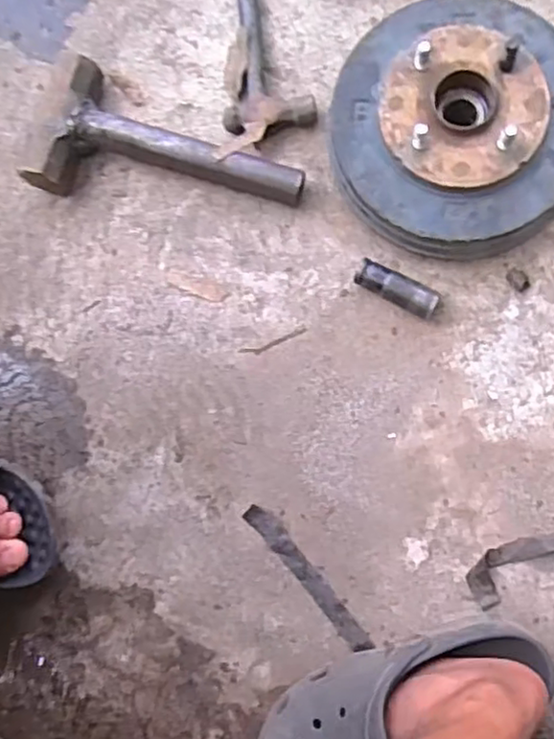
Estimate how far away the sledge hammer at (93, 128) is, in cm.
62.3
